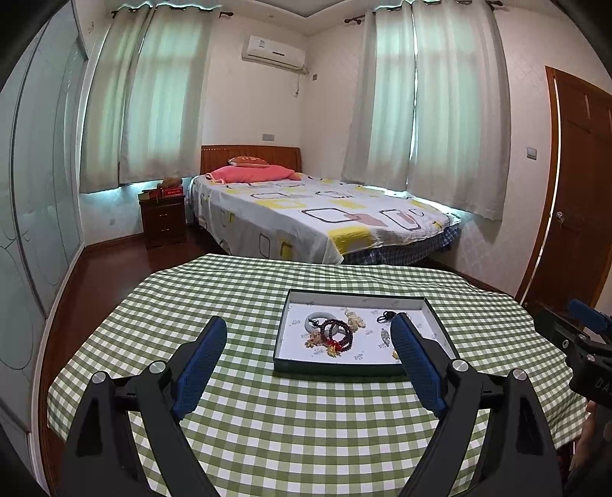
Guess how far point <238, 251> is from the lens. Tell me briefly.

In camera coordinates, point <238, 251> has a depth of 135.6 centimetres.

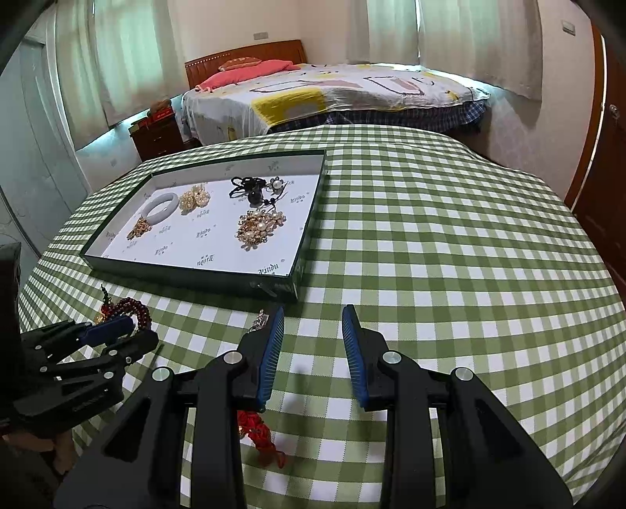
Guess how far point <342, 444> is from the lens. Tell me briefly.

In camera coordinates, point <342, 444> has a depth of 11.0 centimetres.

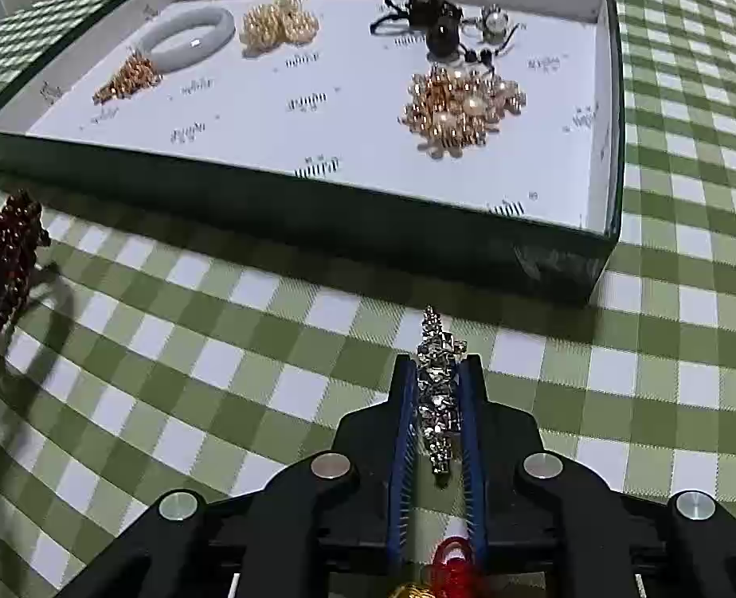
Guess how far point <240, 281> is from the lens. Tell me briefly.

In camera coordinates, point <240, 281> has a depth of 16.3 centimetres.

